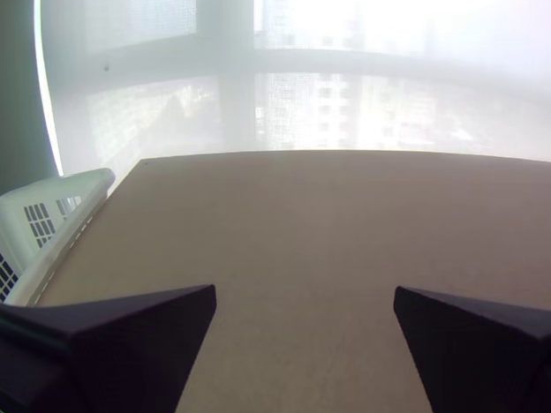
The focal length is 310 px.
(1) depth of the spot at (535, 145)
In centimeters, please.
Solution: 66.9 cm
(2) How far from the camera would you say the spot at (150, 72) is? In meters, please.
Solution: 0.609 m
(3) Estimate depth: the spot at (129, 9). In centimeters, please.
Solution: 53.1 cm
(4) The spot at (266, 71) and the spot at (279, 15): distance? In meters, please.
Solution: 0.132 m
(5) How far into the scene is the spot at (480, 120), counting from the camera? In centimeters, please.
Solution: 65.1 cm
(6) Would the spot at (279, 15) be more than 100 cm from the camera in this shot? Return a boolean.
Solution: false
